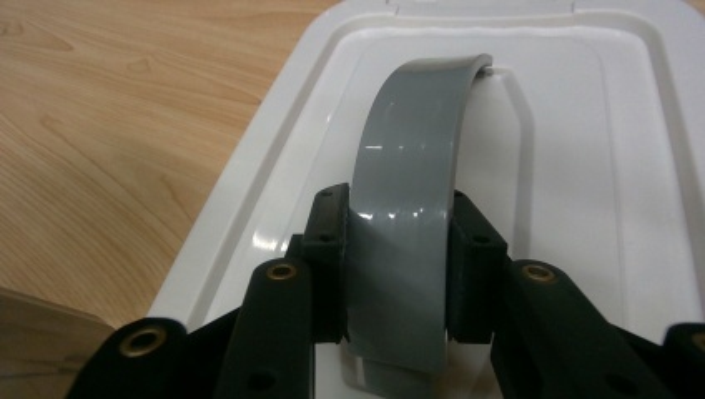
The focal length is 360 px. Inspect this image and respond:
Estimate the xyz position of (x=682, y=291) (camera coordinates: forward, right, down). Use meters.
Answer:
(0.110, 0.101, 0.028)

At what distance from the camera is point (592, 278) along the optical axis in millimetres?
117

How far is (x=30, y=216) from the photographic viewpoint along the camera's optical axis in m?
0.189

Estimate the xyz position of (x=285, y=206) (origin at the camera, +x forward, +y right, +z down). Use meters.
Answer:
(0.156, -0.029, 0.003)

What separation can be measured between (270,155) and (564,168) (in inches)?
4.88

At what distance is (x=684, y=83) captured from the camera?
0.139 metres

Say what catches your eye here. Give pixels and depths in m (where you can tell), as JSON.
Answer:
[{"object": "lid", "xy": [581, 167], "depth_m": 0.134}, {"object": "grey arched handle", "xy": [414, 157]}]

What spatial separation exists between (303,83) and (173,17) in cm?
12.9

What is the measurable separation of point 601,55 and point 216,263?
186 millimetres

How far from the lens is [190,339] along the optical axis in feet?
0.202

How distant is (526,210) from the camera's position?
0.132 meters

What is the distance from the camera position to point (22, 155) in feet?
0.703

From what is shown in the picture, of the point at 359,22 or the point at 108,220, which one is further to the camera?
the point at 359,22

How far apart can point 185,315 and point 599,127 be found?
0.179 meters

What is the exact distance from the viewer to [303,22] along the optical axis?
0.211 m

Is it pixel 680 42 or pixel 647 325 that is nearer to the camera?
pixel 647 325

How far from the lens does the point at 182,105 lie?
0.202m

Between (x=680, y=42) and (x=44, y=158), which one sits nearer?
(x=680, y=42)
